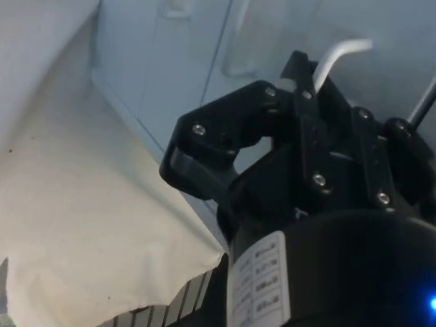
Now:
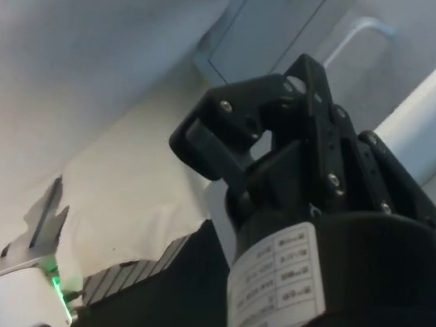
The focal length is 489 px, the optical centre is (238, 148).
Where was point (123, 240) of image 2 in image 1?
[115, 286]
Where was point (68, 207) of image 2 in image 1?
[7, 259]
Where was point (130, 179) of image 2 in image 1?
[82, 221]
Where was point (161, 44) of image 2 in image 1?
[18, 64]
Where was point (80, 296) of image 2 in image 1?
out of view
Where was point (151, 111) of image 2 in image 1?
[64, 143]
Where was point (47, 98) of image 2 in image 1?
out of view
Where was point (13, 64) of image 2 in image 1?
out of view
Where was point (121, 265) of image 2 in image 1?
[131, 312]
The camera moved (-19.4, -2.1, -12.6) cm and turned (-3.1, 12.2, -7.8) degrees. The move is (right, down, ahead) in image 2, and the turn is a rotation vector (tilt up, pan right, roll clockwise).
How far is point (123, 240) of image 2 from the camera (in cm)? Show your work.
Match in image 1: (115, 286)
Lens distortion: small
Corrected for the turn = (115, 286) rotated by (3.1, -12.2, 7.8) degrees = (-19, 242)
Shift in x = -19 - 123 = -142 px
Pixels from centre = -19 - 238 = -257 px
Depth = (focal length * move right - pixels from centre * move ahead) / shift = (489 * (-19.4) - (-257) * (-12.6)) / (-142) = (-9486.6 - 3238.2) / (-142) = -12724.8 / (-142) = 89.6 cm
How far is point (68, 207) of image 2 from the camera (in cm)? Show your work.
Match in image 1: (7, 259)
Lens distortion: small
Corrected for the turn = (7, 259) rotated by (3.1, -12.2, 7.8) degrees = (-147, 201)
Shift in x = -147 - 68 = -215 px
Pixels from centre = -147 - 238 = -385 px
Depth = (focal length * move right - pixels from centre * move ahead) / shift = (489 * (-19.4) - (-385) * (-12.6)) / (-215) = (-9486.6 - 4851) / (-215) = -14337.6 / (-215) = 66.7 cm
